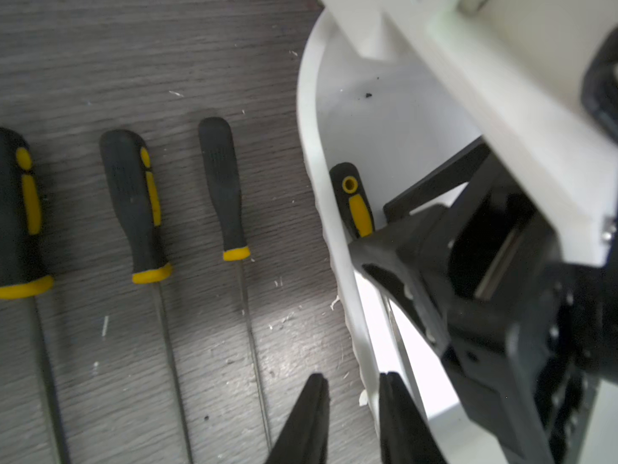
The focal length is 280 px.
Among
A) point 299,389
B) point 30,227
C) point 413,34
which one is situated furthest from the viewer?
point 299,389

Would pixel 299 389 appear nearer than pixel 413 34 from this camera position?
No

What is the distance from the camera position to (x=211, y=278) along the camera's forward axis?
0.491 ft

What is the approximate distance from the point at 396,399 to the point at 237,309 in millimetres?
98

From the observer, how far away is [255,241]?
0.501 feet

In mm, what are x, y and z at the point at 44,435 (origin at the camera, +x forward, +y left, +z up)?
(143, 113, -83)

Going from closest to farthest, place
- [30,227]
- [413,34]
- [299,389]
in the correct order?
[413,34], [30,227], [299,389]

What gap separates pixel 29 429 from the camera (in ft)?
0.466

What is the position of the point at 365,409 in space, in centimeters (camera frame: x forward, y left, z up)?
(16.8, -3.5, -10.0)

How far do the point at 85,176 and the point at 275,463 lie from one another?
13.6 centimetres

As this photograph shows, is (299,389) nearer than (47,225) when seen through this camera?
No

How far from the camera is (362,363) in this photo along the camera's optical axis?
9.5 centimetres

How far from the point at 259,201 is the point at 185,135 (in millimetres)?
44

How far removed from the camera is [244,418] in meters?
0.157

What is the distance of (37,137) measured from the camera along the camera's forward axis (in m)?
0.136

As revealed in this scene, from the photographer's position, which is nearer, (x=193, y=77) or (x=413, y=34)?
(x=413, y=34)

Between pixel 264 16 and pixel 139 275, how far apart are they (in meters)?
0.129

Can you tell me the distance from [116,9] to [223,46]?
4.4cm

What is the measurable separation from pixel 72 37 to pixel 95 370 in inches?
5.36

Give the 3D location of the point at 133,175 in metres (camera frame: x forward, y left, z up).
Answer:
(0.130, 0.071, 0.022)

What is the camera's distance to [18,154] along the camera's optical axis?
0.421ft

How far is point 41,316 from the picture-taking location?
140 millimetres

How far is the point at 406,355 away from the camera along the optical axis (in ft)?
0.535
